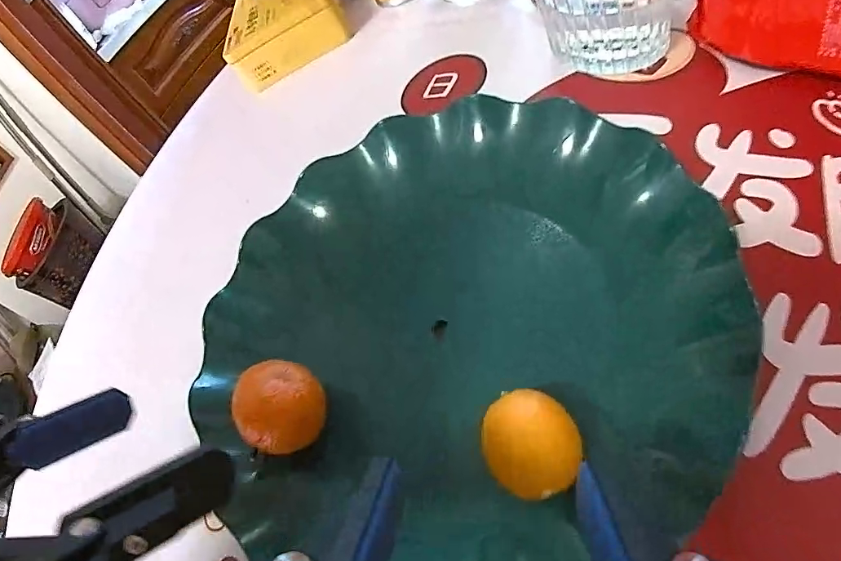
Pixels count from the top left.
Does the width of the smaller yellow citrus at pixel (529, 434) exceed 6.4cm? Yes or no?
no

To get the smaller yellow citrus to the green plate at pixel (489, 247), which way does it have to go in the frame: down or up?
up

